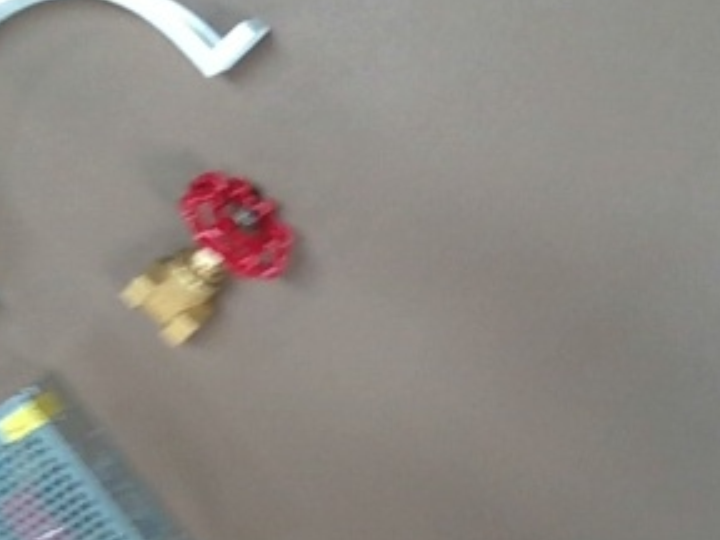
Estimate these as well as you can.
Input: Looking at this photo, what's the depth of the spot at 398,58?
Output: About 41.6 centimetres.
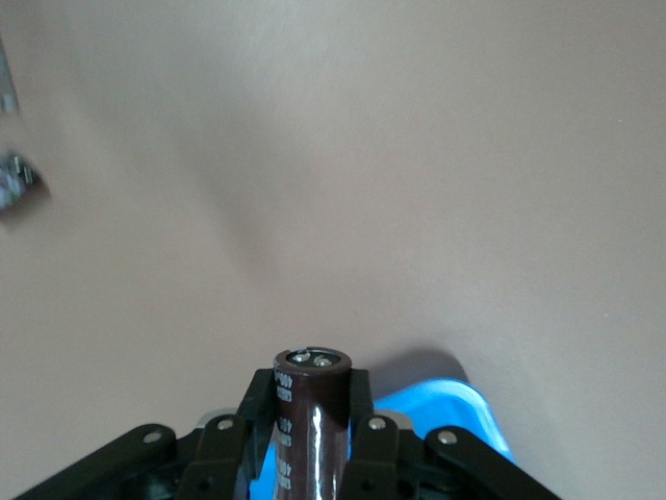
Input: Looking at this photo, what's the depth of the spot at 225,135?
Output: About 29.9 centimetres.
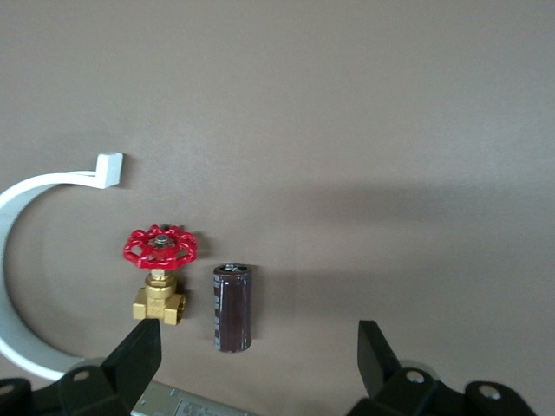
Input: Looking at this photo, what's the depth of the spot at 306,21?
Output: About 25.6 centimetres.
